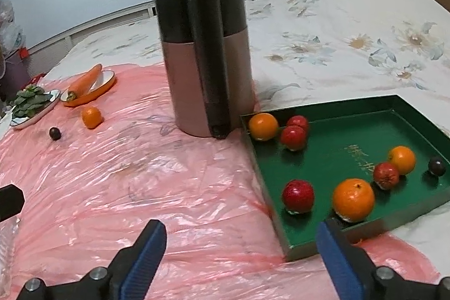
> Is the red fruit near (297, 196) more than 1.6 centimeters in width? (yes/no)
Yes.
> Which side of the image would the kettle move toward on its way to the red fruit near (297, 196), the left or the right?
Right.
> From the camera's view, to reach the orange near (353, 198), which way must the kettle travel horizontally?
Right.
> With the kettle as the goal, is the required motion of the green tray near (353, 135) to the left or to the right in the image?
Left.
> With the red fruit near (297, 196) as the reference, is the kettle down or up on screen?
Up.
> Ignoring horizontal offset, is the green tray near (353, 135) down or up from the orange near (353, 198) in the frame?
Up.
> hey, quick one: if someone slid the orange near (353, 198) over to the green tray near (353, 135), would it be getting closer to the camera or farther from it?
Farther.
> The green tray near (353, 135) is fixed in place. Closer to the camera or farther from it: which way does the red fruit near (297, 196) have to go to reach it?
Farther.
